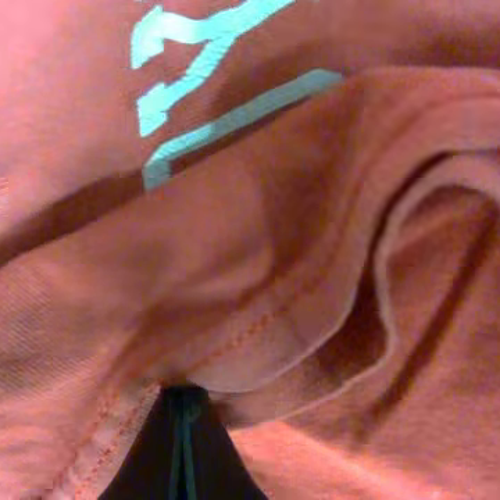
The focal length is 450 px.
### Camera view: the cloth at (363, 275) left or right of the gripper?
right

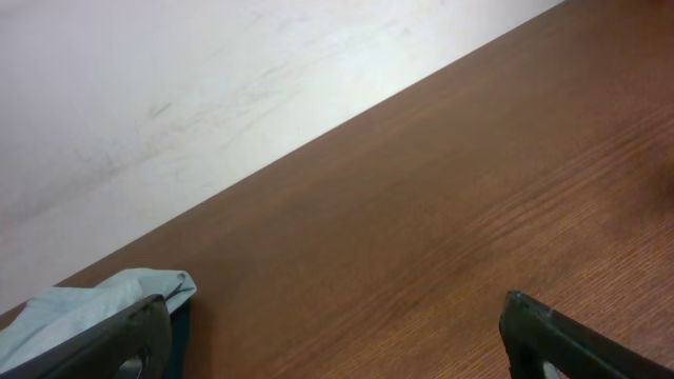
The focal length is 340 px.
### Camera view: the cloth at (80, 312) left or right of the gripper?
left

